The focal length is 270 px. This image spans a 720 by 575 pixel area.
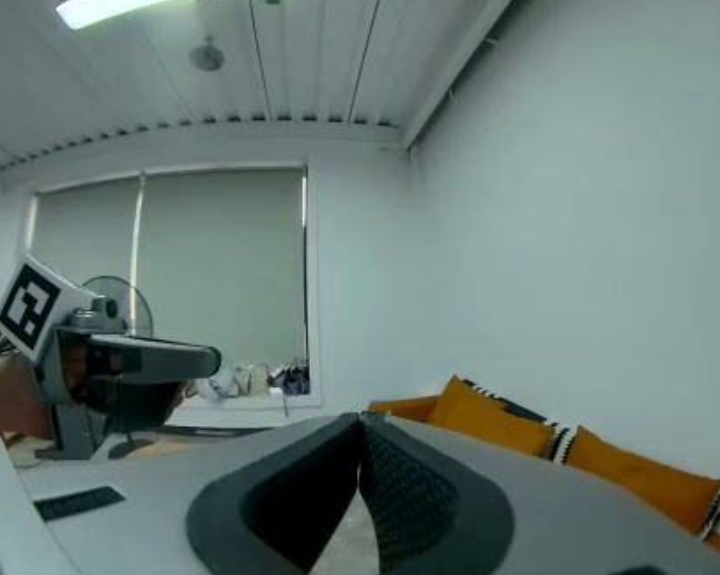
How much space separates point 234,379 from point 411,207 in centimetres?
230.2

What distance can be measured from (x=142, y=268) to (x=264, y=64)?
2.12 metres

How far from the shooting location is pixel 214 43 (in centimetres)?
133.9

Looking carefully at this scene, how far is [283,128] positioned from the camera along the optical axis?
2423mm

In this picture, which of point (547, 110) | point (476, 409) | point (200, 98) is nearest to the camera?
point (547, 110)

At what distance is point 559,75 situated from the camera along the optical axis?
88.4 centimetres

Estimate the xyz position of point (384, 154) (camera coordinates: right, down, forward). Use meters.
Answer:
(0.262, -1.409, 2.634)

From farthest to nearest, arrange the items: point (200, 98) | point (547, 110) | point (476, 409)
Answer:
point (200, 98)
point (476, 409)
point (547, 110)

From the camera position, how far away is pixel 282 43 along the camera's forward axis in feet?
4.78

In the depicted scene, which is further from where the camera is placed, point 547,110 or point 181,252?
point 181,252

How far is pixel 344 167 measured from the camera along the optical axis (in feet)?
8.30

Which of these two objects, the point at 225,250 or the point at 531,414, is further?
the point at 225,250

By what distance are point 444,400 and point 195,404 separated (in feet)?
6.48

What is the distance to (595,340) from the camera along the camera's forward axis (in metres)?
0.84

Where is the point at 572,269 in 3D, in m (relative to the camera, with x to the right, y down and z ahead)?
(0.917, -0.069, 0.971)

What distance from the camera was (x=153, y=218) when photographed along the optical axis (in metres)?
2.22

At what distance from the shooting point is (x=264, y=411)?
2.09 m

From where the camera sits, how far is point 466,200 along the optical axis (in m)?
1.78

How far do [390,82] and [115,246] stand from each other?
303.8 centimetres

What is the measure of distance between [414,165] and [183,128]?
2.51m

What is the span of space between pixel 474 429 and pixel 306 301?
1.65m

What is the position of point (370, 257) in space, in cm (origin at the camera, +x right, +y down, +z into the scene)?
(9.9, -28.1, 247.8)

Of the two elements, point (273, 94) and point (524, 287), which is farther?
point (273, 94)
